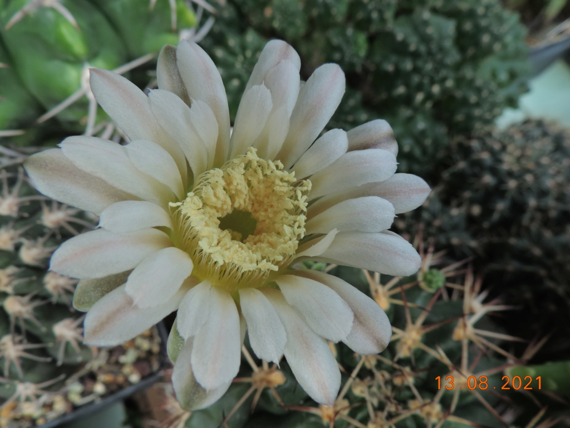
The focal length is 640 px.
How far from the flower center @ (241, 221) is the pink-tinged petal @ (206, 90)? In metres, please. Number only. 0.025
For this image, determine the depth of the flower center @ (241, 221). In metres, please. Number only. 0.108
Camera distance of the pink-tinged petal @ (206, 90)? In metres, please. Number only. 0.093
